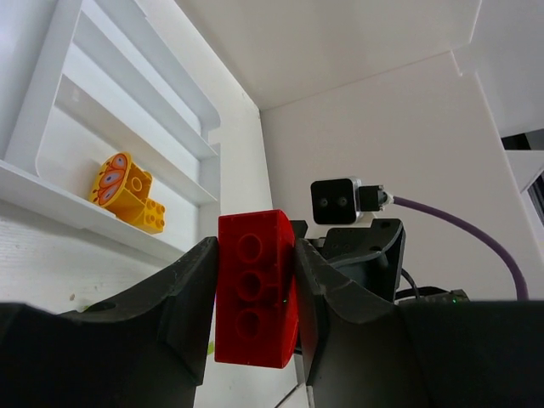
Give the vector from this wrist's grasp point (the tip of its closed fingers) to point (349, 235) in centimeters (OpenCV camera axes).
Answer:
(6.3, 0.4, 10.0)

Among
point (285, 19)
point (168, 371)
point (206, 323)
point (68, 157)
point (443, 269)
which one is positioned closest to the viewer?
point (168, 371)

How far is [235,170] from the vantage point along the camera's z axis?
0.657 m

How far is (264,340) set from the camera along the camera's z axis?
0.435 ft

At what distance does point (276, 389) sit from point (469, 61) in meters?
0.905

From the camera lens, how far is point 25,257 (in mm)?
241

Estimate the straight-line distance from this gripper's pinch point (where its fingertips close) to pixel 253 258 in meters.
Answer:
0.010

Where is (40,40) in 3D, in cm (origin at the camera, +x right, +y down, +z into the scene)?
(-20.5, -14.8, 28.9)

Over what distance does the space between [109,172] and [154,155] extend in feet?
0.243

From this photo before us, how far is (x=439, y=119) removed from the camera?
0.781 meters

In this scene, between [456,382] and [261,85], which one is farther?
[261,85]

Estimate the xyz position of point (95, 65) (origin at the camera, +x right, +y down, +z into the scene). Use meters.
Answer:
(-0.186, -0.149, 0.344)

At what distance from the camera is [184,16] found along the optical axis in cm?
58.7

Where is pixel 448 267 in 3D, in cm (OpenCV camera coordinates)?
(37.3, 12.5, 70.5)

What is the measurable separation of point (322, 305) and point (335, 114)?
86.2cm

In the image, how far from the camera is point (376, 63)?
0.806 metres

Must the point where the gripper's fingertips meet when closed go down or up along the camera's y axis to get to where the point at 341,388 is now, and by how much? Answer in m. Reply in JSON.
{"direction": "down", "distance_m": 0.019}

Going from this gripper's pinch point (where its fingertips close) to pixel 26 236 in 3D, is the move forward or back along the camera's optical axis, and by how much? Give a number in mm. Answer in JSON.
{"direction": "forward", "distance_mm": 95}

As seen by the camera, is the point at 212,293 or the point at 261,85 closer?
the point at 212,293

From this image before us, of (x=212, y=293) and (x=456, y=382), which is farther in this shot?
(x=212, y=293)

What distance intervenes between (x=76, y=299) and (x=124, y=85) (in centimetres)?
23.9

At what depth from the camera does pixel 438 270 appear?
2.331ft

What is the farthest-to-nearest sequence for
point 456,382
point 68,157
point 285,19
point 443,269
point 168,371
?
point 443,269 > point 285,19 > point 68,157 > point 168,371 > point 456,382

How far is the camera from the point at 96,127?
0.321m

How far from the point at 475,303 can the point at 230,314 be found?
0.385ft

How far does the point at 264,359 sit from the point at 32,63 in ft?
1.005

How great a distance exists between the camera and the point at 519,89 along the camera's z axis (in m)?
0.984
